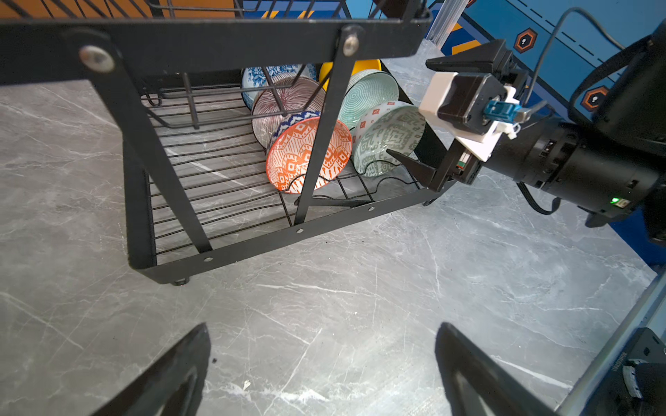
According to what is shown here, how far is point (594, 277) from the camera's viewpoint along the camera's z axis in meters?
0.399

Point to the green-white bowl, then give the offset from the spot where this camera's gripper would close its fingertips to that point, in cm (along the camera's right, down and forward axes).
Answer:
[389, 140], offset (10.1, -14.1, 26.6)

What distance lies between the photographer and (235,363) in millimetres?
242

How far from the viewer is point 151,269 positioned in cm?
21.2

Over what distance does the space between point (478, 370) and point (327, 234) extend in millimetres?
261

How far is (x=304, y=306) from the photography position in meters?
0.281

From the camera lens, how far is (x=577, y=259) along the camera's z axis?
41.1cm

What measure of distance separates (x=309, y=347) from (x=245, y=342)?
0.070 m

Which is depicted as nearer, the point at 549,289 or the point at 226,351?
the point at 226,351

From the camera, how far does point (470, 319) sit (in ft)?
1.042

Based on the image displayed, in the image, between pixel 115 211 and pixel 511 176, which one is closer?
pixel 511 176

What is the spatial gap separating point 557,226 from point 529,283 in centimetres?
15.9

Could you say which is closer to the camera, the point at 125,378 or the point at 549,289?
the point at 125,378

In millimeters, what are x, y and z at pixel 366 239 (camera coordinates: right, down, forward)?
(60, 49, 340)

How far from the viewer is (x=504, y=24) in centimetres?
58.1

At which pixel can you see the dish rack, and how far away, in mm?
[252, 245], 263 mm

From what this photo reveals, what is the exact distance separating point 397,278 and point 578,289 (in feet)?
1.052

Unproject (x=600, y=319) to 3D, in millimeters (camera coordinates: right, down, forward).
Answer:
(430, 169, 363)

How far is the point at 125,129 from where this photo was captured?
0.340 feet
